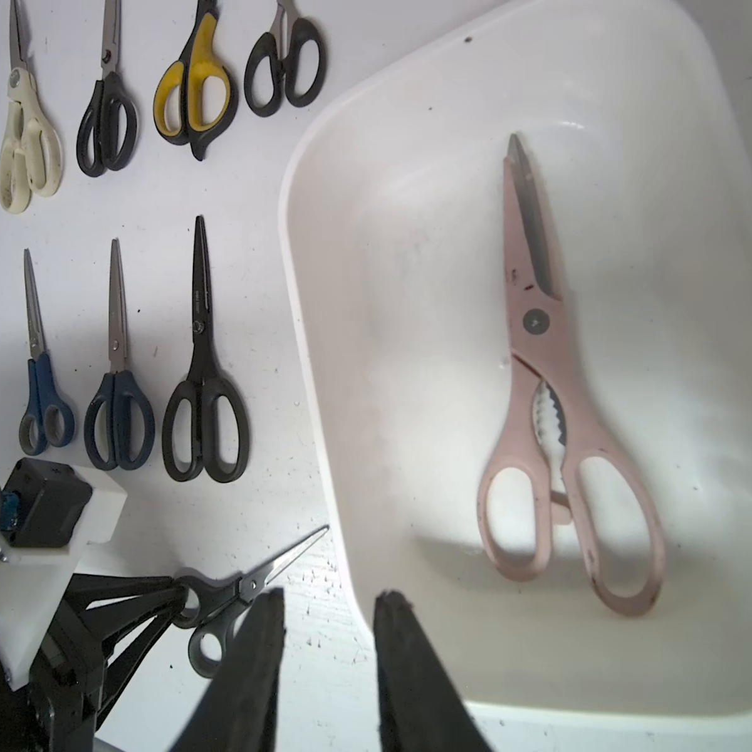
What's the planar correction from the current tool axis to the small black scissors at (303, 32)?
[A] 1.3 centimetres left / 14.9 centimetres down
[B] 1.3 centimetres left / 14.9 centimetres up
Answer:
B
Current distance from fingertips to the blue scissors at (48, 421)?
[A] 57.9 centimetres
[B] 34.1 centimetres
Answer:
B
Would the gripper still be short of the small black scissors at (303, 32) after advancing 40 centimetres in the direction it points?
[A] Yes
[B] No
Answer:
B
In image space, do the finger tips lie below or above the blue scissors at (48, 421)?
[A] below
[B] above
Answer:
A
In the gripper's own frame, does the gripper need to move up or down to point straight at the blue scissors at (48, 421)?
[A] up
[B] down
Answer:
B
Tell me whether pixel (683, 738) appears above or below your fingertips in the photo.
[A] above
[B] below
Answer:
B
